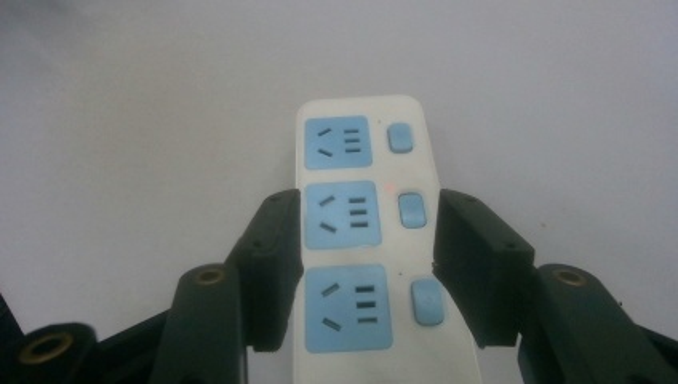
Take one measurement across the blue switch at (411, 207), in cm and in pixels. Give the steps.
Actual size ~ 1.6 cm
Edges: (410, 194), (414, 228)
Size in pixels = sqrt((414 - 410)**2 + (228 - 194)**2) = 34 px
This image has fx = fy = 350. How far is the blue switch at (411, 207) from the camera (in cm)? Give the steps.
Distance = focal length * actual size / size in pixels = 350 * 1.6 / 34 = 16.5 cm
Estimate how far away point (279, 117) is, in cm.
22.7
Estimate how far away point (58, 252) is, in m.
0.19
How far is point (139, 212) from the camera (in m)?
0.20
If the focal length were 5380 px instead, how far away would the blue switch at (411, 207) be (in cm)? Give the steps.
Distance = focal length * actual size / size in pixels = 5380 * 1.6 / 34 = 253.2 cm
